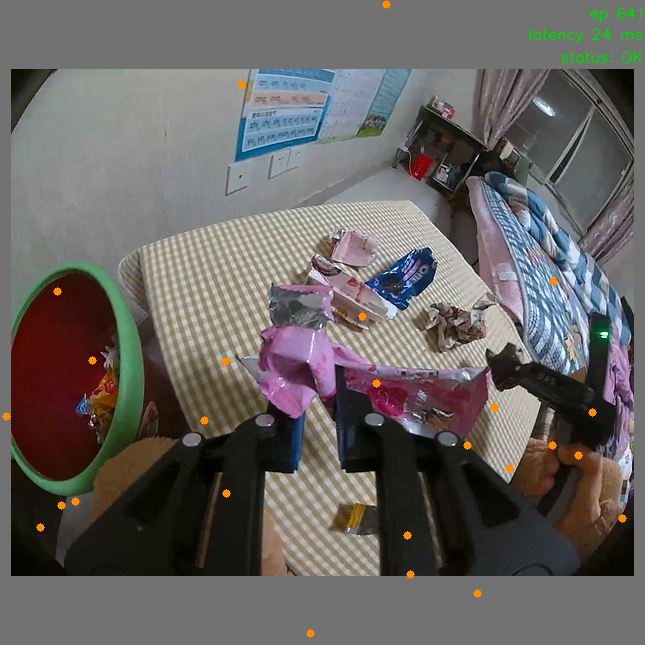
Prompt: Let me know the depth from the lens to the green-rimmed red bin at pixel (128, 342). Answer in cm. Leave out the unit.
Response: 15.7

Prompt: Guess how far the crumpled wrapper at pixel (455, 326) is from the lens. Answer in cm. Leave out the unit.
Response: 26.8

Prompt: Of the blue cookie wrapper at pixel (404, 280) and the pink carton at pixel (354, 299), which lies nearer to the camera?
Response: pink carton

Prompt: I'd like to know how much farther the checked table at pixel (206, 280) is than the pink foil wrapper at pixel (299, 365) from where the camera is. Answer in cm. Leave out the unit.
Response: 15.7

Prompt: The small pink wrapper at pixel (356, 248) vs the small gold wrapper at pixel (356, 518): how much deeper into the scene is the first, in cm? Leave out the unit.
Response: 16.3

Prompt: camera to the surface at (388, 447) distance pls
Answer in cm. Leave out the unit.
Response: 6.4

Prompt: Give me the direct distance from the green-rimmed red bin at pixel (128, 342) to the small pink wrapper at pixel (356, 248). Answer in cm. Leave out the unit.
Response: 28.2

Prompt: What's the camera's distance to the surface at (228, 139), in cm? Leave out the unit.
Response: 42.2

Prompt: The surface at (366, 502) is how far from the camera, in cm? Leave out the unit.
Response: 16.9

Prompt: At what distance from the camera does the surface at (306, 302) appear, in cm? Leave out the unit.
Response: 9.7

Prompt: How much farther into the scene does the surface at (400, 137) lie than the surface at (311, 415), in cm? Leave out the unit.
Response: 135.3

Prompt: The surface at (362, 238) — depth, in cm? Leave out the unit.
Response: 30.1

